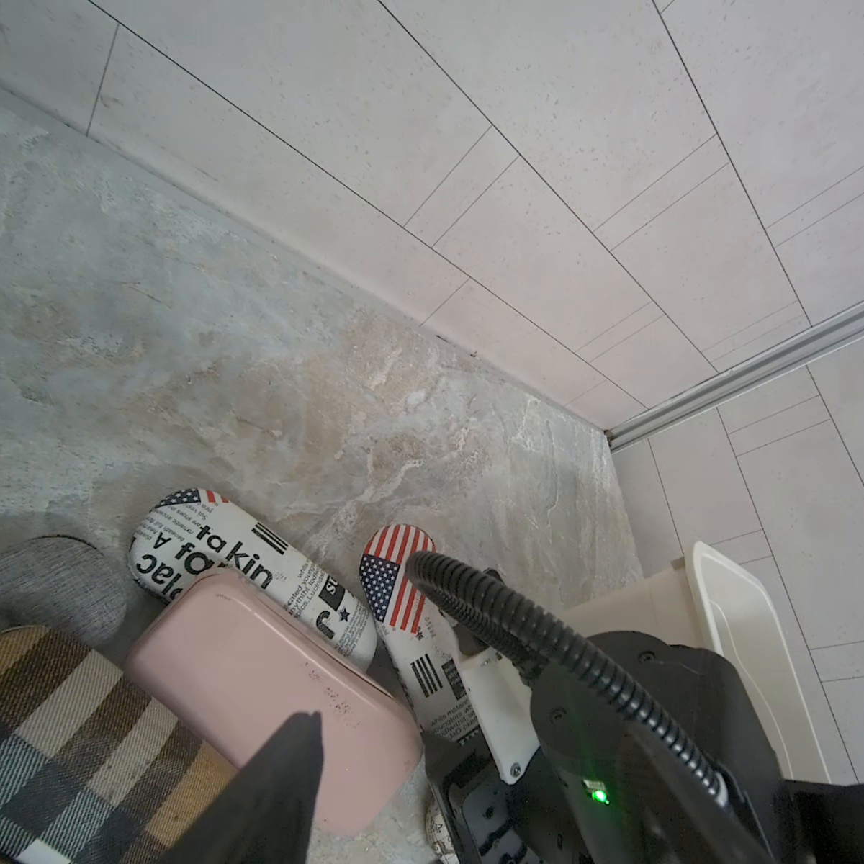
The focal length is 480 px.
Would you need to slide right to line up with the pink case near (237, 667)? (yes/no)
No
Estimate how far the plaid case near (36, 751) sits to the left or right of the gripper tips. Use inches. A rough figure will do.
6 in to the left
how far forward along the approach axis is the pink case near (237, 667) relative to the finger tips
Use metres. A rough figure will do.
0.11 m
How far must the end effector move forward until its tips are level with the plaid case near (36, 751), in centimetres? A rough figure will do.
5 cm
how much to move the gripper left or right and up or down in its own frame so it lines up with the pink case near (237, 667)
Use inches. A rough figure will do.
5 in to the left; 4 in down
